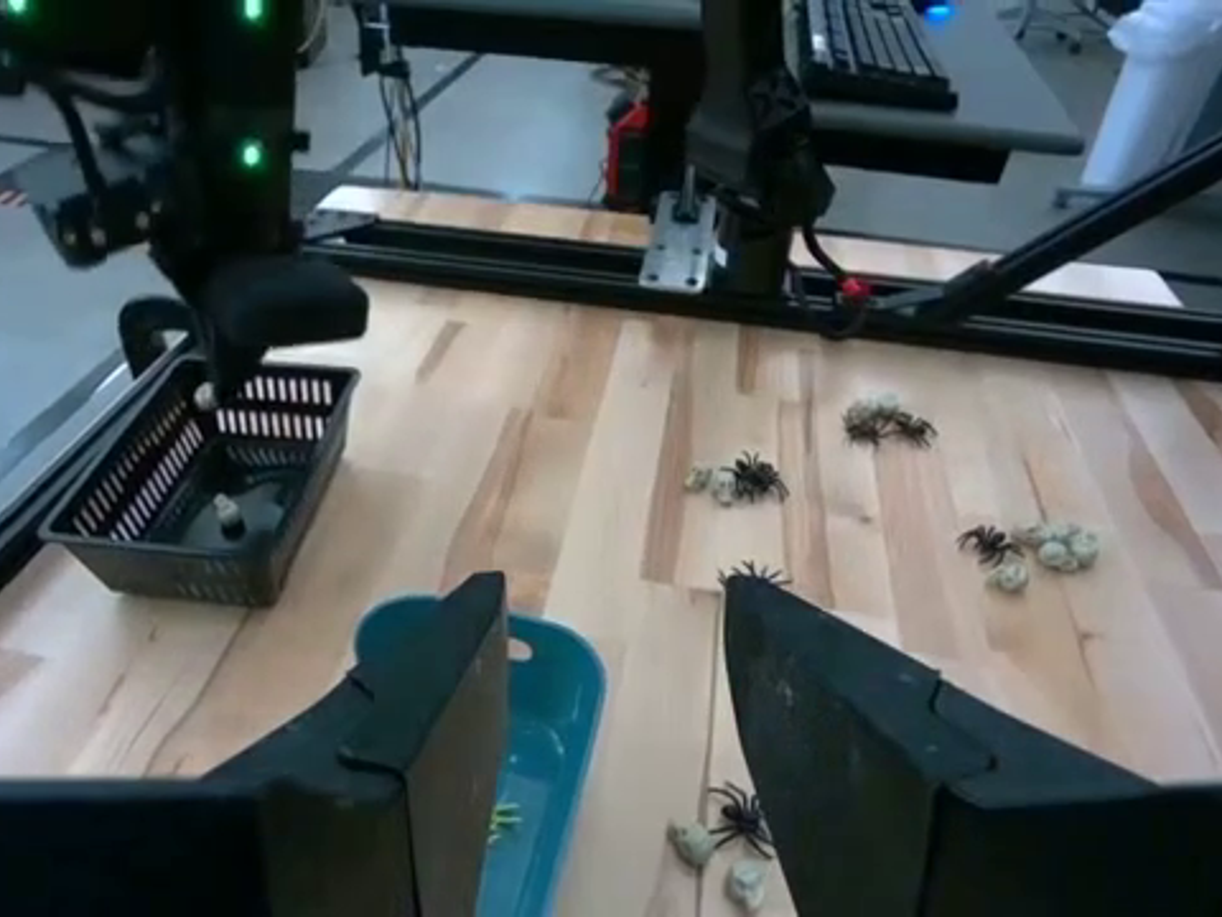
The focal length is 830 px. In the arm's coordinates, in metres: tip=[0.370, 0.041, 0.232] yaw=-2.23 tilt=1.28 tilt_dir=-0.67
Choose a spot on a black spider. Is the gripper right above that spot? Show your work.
Black spider: pixel (981, 538)
Spot straight below the gripper: below the image
Gap right in the image: about 0.237 m
Gap up in the image: about 0.264 m
Image right, in the arm's axes = (cos(yaw), sin(yaw)) = (cos(-2.23), sin(-2.23)) = (-0.612, -0.790)
Image up, in the arm's axes = (-sin(yaw), cos(yaw)) = (0.790, -0.612)
Move = gap right * image right + gap up * image up = 0.237 * (-0.612, -0.790) + 0.264 * (0.790, -0.612) = (0.064, -0.349) m
Goal = tip + move = (0.370, 0.041) + (0.064, -0.349) = (0.434, -0.308) m
Length of the move = sqrt(0.064^2 + (-0.349)^2) = 0.355 m
Lined up (within 0.02 m)? 0.355 >= 0.02, so no
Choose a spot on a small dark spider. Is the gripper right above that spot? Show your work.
Small dark spider: pixel (731, 806)
Spot straight below the gripper: below the image
Gap right in the image: about 0.072 m
Gap up in the image: about 0.109 m
Image right, in the arm's axes = (cos(yaw), sin(yaw)) = (cos(-2.23), sin(-2.23)) = (-0.612, -0.790)
Image up, in the arm's axes = (-sin(yaw), cos(yaw)) = (0.790, -0.612)
Move = gap right * image right + gap up * image up = 0.072 * (-0.612, -0.790) + 0.109 * (0.790, -0.612) = (0.042, -0.124) m
Goal = tip + move = (0.370, 0.041) + (0.042, -0.124) = (0.412, -0.083) m
Length of the move = sqrt(0.042^2 + (-0.124)^2) = 0.131 m
Lined up (within 0.02 m)? 0.131 >= 0.02, so no
